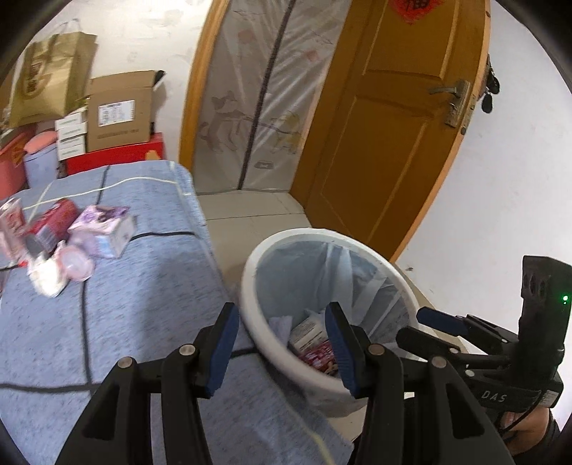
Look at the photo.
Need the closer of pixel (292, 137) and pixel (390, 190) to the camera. Pixel (390, 190).
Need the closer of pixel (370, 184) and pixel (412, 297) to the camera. Pixel (412, 297).
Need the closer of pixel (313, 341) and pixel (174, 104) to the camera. Pixel (313, 341).
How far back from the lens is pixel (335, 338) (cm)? About 9.5cm.
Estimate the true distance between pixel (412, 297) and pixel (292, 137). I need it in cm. About 136.5cm.
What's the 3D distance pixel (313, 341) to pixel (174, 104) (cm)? About 96.0cm.
